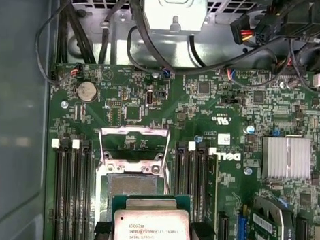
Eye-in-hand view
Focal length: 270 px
### Is the finned heatsink near (287, 157)'s width under 2 centimetres?
No

### What is the true 3D distance from the finned heatsink near (287, 157) to the cpu cover near (135, 147)? Spell it out.
Fifteen centimetres

### Please tell me the depth of the finned heatsink near (287, 157) as seen from the camera. Spell it out.
Twenty-seven centimetres

